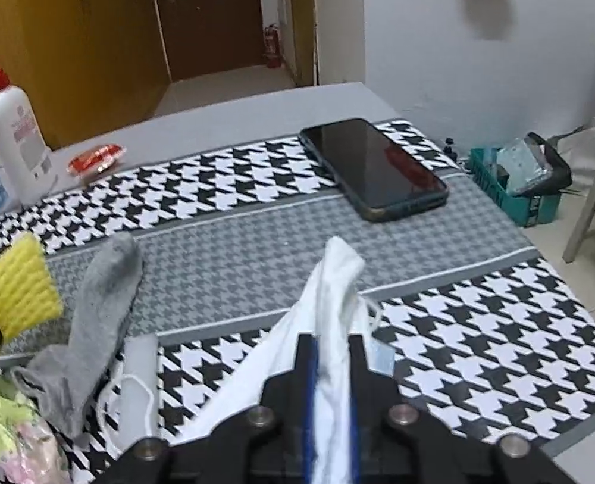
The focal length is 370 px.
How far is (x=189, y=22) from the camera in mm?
3109

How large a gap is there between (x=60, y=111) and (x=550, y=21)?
218.3 centimetres

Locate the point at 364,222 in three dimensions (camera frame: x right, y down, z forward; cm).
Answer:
(5.0, -1.5, 27.1)

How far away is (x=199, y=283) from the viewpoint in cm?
24.1

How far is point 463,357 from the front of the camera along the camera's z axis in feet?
0.579

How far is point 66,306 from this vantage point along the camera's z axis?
0.237 metres

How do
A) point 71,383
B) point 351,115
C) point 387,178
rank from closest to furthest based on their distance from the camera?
point 71,383
point 387,178
point 351,115

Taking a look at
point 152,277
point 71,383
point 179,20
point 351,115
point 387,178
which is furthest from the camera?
point 179,20

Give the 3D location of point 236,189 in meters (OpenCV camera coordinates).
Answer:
(-0.055, -0.047, 0.323)

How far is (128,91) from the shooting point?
2196 mm

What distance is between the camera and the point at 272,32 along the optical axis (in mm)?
3216

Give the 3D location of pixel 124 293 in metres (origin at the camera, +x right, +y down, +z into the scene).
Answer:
(-0.119, 0.034, 0.228)

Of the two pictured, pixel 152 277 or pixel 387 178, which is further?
pixel 387 178

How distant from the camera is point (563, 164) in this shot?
3.796 feet

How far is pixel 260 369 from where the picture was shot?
117mm

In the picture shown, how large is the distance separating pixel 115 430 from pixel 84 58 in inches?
78.52

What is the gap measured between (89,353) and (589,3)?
2082 mm

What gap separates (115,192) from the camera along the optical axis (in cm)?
35.1

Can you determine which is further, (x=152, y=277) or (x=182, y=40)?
(x=182, y=40)

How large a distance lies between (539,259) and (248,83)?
3278 millimetres

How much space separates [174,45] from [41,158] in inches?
141.35

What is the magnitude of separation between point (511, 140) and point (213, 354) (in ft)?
5.776

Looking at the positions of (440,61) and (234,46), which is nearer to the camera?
(440,61)
